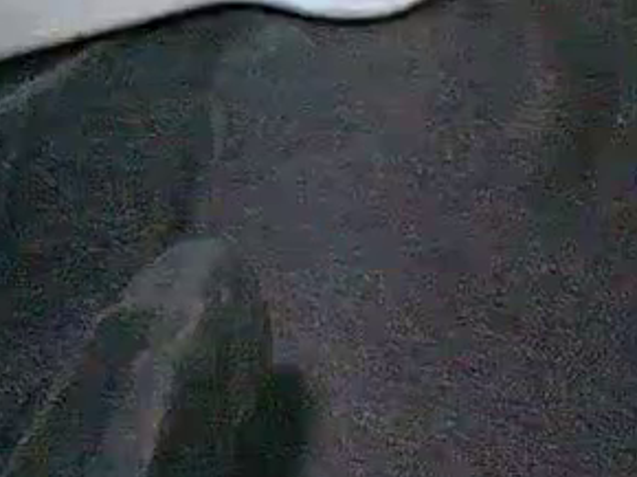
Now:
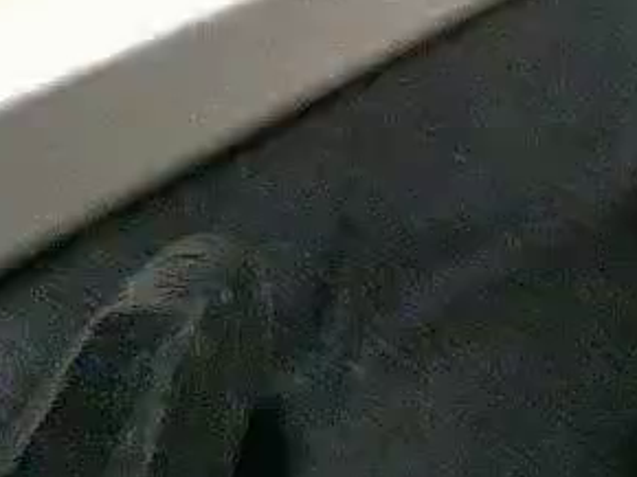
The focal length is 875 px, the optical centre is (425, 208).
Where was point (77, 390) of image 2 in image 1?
on the gripper
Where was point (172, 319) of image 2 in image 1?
on the gripper
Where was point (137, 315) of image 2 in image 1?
on the gripper
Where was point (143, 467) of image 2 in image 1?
on the gripper
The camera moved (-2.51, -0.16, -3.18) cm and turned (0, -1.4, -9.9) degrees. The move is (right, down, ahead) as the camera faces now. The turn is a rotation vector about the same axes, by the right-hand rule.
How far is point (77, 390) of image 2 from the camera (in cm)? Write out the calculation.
In image 1: it moves with the camera, so can't triangulate
Estimated depth: about 7.1 cm
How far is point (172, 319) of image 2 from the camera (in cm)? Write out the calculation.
In image 1: it moves with the camera, so can't triangulate
Estimated depth: about 8.1 cm
